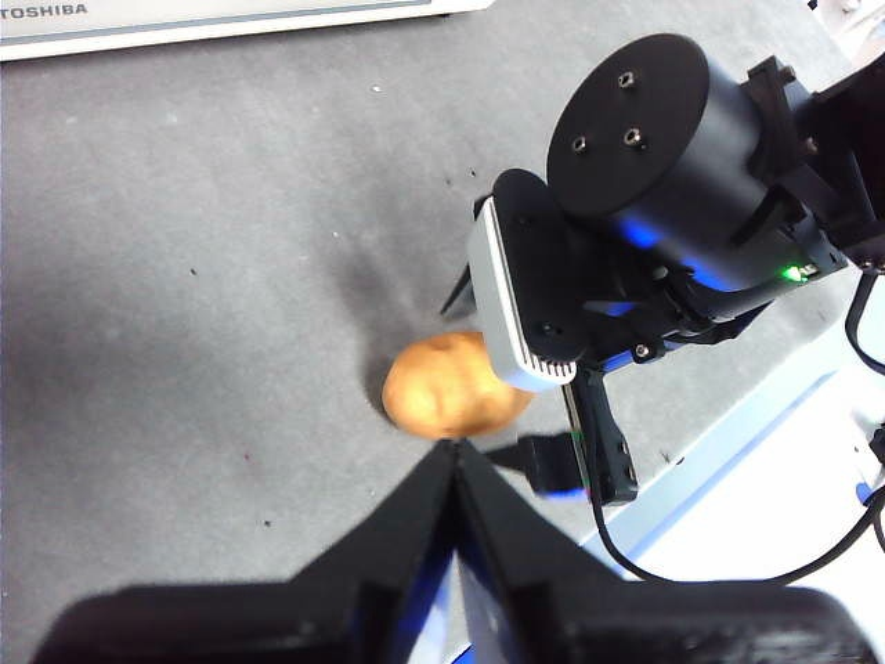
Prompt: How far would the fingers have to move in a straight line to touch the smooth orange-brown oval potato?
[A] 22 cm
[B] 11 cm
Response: [A] 22 cm

